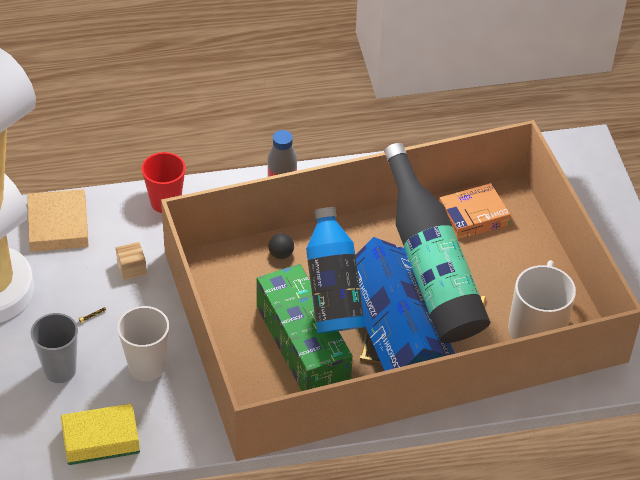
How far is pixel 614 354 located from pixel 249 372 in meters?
0.530

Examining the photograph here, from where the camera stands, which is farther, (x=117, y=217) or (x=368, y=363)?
(x=117, y=217)

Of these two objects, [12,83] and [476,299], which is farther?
[476,299]

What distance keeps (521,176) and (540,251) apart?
16.0 centimetres

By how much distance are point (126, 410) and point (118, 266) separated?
0.959 feet

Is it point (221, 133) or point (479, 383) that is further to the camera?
point (221, 133)

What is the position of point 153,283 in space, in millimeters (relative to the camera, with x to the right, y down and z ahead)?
(-252, 66, 2497)

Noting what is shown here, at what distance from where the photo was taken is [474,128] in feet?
13.267

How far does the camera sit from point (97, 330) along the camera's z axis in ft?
7.987

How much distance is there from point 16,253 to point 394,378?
62.5 centimetres

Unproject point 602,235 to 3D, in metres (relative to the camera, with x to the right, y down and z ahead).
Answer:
(0.443, -0.007, 2.586)

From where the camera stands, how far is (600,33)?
4079 mm

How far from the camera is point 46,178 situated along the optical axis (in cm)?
389.4

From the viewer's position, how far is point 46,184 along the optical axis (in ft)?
12.733

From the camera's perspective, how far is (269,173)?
2547mm

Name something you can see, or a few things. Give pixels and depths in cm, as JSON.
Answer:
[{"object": "bottle", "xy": [333, 276], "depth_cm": 229.3}, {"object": "mug", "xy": [542, 296], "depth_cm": 246.0}]

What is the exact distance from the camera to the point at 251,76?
13.595 ft

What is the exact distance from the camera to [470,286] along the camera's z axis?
2323 mm
